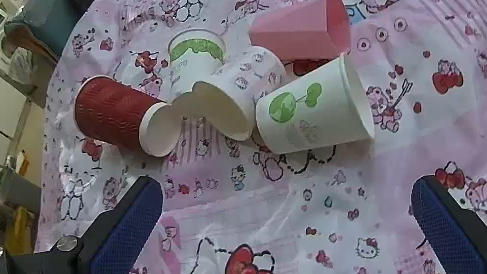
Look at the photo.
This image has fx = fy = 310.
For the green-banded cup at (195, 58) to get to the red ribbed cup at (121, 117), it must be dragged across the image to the left.
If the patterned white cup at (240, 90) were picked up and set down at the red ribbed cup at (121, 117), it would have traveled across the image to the left.
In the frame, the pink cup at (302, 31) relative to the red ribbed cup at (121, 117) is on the right.
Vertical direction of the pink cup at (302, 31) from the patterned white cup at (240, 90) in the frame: up
